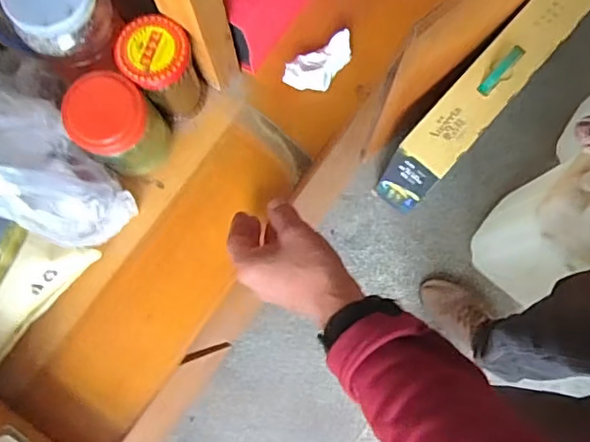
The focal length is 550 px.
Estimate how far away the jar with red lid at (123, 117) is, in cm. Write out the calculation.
Endpoints: (73, 82), (158, 166)
Real span ≈ 11.0 cm
Apparent span = √((158 - 73)² + (166 - 82)²) = 120 px
Distance = focal length × real span / apparent span = 550 × 11.0 / 120 = 50.4 cm
